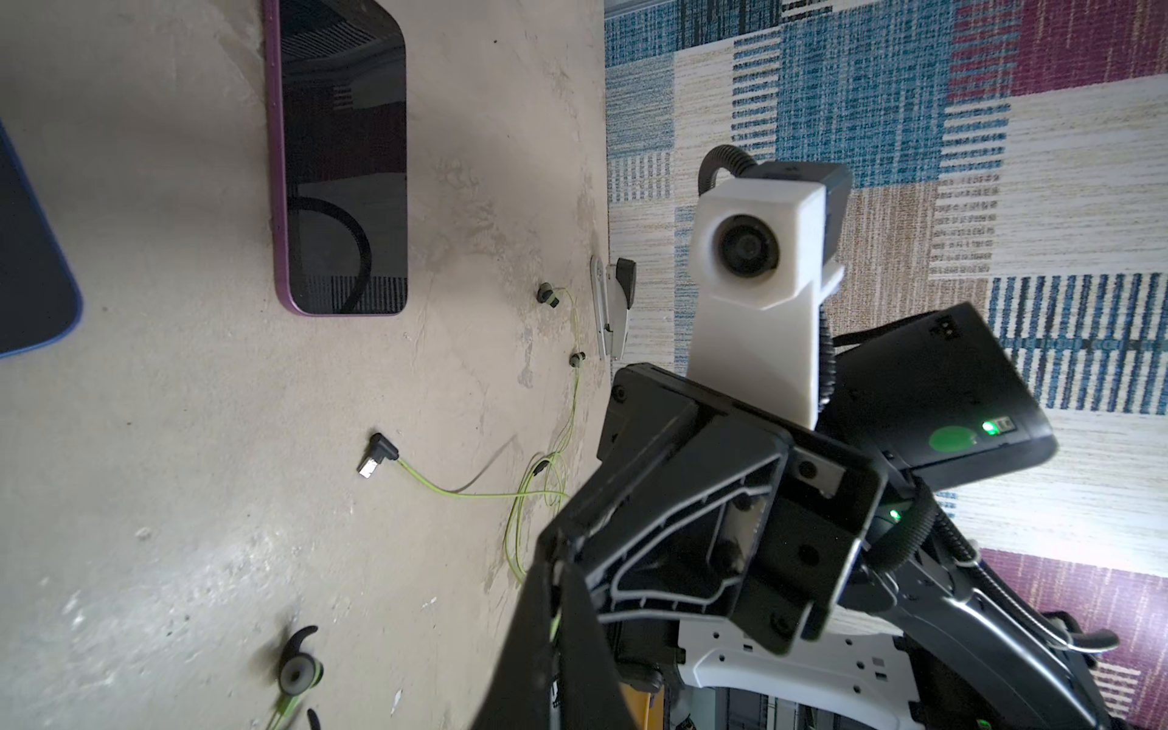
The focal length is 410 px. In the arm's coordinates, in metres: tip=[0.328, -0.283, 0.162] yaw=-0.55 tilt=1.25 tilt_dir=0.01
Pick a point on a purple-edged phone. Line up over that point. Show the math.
Purple-edged phone: pixel (334, 44)
Where the gripper would land: (200, 513)
Error right in the picture ≈ 0.036 m
Error up in the picture ≈ 0.190 m
Picture right, in the arm's axes = (cos(yaw), sin(yaw)) = (cos(-0.55), sin(-0.55)) = (0.853, -0.523)
Picture up, in the arm's axes = (-sin(yaw), cos(yaw)) = (0.523, 0.853)
Move = error right × picture right + error up × picture up = 0.036 × (0.853, -0.523) + 0.190 × (0.523, 0.853) = (0.130, 0.143) m
New position = tip + move = (0.328, -0.283) + (0.130, 0.143) = (0.458, -0.140) m
Distance to move = √(0.130² + 0.143²) = 0.193 m
Lined up before the move (within 0.02 m)? 0.193 ≥ 0.02, so no
